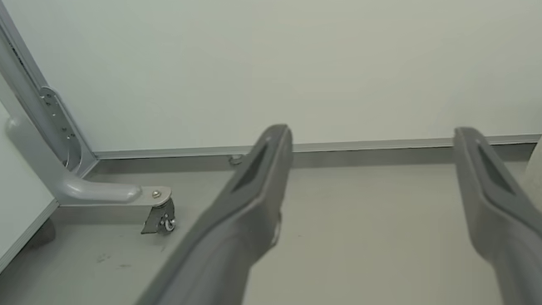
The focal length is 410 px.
Operator: I want to know how far the surface at (279, 172) is from the camera. Report lengths in m. A rough figure will do. Answer in JSON.
Robot: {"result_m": 0.10}
Operator: Distance between the surface at (376, 273) and the surface at (279, 172) please
Report lengths in m. A rough figure will do. Answer in JSON.
Robot: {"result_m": 0.59}
Operator: What depth does the camera see the surface at (132, 85) at, in m? A rough figure will do. Answer in JSON.
Robot: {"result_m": 0.81}
Operator: Does the gap between the lens and the surface at (103, 116) exceed 0.39m? Answer in JSON.
Robot: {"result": true}
Operator: Which one's further back, the surface at (351, 288) or the surface at (189, 140)? Answer in JSON.
Robot: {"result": "surface at (189, 140)"}
Operator: Is the distance from the camera to the surface at (353, 163) greater than the distance to the surface at (376, 273)? Answer in JSON.
Robot: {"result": true}
